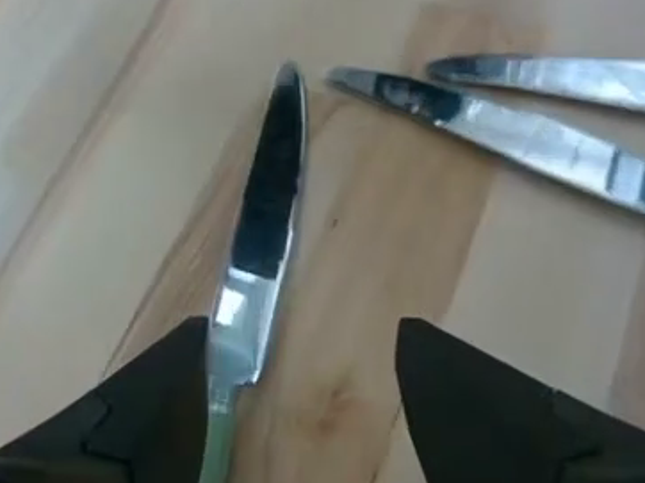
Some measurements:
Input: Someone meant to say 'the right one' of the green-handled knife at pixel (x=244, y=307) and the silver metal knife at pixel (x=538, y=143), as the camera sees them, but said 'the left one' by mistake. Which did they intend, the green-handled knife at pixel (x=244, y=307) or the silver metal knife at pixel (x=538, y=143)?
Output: The silver metal knife
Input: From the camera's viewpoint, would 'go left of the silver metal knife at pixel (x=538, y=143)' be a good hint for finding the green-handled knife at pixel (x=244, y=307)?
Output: Yes
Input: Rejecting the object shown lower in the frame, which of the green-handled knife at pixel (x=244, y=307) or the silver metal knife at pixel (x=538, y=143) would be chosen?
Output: The silver metal knife
